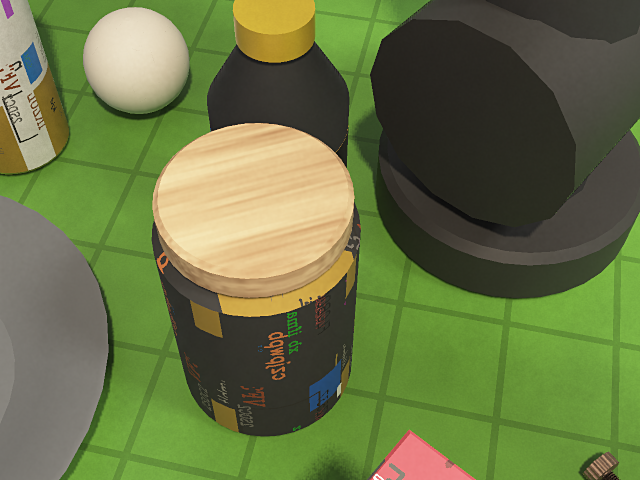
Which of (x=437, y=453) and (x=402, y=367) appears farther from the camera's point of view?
(x=402, y=367)

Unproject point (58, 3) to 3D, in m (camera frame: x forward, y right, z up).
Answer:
(0.542, -0.165, 0.149)

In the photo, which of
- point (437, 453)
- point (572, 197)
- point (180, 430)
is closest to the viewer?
point (437, 453)

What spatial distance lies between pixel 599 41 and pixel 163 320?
225mm

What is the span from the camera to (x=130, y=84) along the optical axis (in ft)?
1.46

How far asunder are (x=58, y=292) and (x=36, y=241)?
3.1 cm

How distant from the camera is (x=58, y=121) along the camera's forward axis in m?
0.45

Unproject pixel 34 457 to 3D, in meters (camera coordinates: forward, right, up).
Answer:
(0.347, -0.115, -0.088)

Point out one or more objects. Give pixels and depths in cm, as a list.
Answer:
- ball (136, 60): 44.1 cm

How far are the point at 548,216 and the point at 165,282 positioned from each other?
15.7 cm

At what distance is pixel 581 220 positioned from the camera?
1.297ft

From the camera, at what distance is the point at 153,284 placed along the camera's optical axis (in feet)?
1.36

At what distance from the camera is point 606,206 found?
40.0cm

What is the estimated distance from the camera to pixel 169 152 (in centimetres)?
46.7

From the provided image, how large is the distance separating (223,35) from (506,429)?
0.959ft

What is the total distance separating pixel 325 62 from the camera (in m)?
0.33

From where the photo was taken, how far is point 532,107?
318 mm
